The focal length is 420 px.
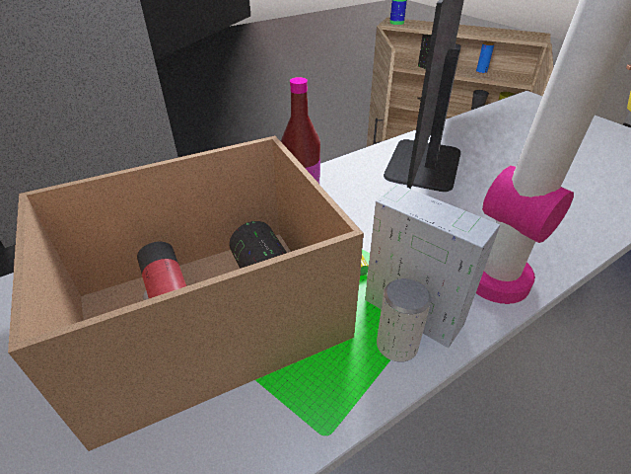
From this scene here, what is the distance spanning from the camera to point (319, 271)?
0.55 m

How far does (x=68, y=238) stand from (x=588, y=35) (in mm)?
774

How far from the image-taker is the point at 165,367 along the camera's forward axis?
51.9cm

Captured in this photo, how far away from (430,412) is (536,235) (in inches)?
35.63

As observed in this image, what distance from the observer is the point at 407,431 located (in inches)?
50.87

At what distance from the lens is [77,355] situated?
446 millimetres

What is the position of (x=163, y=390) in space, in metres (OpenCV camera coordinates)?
(-0.197, 0.198, 0.543)

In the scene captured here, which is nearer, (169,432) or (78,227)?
(169,432)

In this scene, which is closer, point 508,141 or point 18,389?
point 18,389

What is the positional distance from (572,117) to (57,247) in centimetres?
77.5

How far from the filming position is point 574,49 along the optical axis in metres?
0.51

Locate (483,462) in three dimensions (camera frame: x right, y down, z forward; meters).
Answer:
(0.488, 0.654, 1.222)

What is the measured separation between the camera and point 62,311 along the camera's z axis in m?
0.60

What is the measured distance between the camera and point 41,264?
574 mm

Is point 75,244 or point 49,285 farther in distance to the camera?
point 75,244

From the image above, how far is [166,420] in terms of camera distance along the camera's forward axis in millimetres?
580

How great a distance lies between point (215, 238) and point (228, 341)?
0.30 meters

